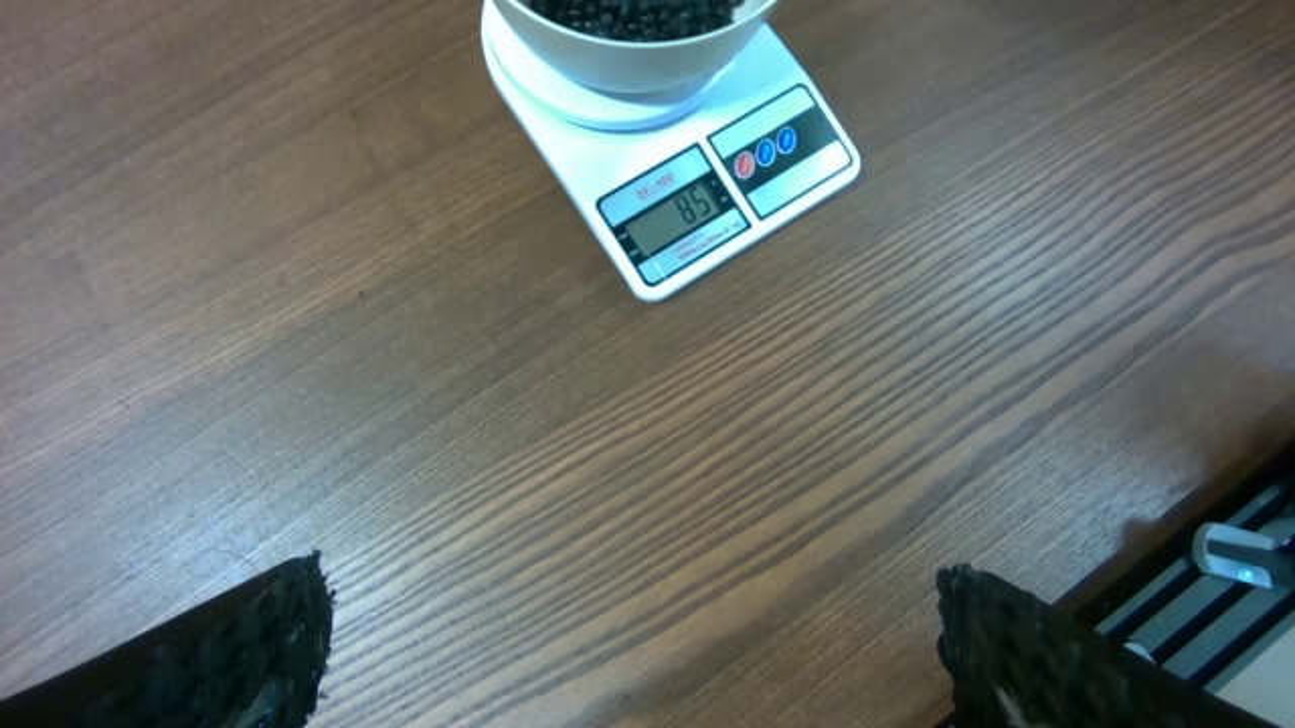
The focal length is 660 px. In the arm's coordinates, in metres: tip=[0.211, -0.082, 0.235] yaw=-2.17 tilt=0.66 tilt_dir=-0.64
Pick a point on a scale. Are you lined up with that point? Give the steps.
Scale: pixel (695, 164)
Going straight down, the gripper lands at: (629, 528)
Offset right in the image ~ 0.030 m
Offset up in the image ~ 0.191 m
Image right, in the arm's axes = (cos(yaw), sin(yaw)) = (cos(-2.17), sin(-2.17)) = (-0.564, -0.826)
Image up, in the arm's axes = (-sin(yaw), cos(yaw)) = (0.826, -0.564)
Move = offset right * image right + offset up * image up = 0.030 * (-0.564, -0.826) + 0.191 * (0.826, -0.564) = (0.141, -0.133) m
Goal = tip + move = (0.211, -0.082) + (0.141, -0.133) = (0.352, -0.215) m
Distance to move = sqrt(0.141**2 + (-0.133)**2) = 0.194 m
Lined up (within 0.02 m)? 0.194 >= 0.02, so no
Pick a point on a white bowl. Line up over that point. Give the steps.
White bowl: pixel (622, 67)
Going straight down, the gripper lands at: (629, 528)
Offset right in the image ~ -0.008 m
Offset up in the image ~ 0.204 m
Image right, in the arm's axes = (cos(yaw), sin(yaw)) = (cos(-2.17), sin(-2.17)) = (-0.564, -0.826)
Image up, in the arm's axes = (-sin(yaw), cos(yaw)) = (0.826, -0.564)
Move = offset right * image right + offset up * image up = -0.008 * (-0.564, -0.826) + 0.204 * (0.826, -0.564) = (0.173, -0.108) m
Goal = tip + move = (0.211, -0.082) + (0.173, -0.108) = (0.384, -0.190) m
Distance to move = sqrt(0.173**2 + (-0.108)**2) = 0.204 m
Lined up to begin with (within 0.02 m)? 0.204 >= 0.02, so no
